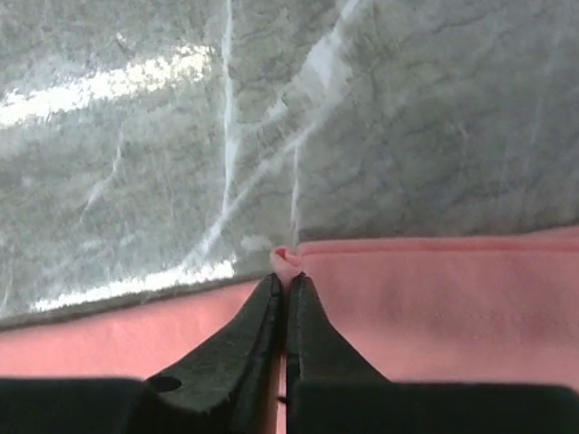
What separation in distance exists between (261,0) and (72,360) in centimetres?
12.5

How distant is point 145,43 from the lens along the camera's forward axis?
0.14 meters

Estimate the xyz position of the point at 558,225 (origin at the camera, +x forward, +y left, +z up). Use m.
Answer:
(0.152, -0.080, -0.003)

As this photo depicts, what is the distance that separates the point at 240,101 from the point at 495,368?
11.1 cm

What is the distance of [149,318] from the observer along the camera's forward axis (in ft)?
0.54

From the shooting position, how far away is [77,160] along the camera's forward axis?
15.5 centimetres

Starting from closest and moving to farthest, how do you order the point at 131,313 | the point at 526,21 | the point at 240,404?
the point at 240,404 < the point at 526,21 < the point at 131,313

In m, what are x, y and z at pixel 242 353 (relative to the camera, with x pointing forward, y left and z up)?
(0.090, 0.008, -0.023)

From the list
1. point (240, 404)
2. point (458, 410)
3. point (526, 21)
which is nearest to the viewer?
point (458, 410)

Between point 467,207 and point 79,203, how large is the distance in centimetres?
11.5

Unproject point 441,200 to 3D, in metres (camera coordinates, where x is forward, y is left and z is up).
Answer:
(0.152, -0.044, 0.005)

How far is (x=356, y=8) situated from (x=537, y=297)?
97 millimetres

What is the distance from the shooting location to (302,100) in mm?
146

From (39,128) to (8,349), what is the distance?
0.07 meters

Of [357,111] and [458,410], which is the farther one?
[357,111]

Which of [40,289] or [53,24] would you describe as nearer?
[53,24]

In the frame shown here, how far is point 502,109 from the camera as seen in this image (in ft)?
0.47

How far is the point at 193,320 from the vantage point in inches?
6.42

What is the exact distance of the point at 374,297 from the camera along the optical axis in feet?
0.51

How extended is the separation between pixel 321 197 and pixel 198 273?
45 millimetres

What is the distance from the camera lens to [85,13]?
0.14 meters

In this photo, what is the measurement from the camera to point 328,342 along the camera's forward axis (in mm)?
95

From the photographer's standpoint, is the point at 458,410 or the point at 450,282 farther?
the point at 450,282
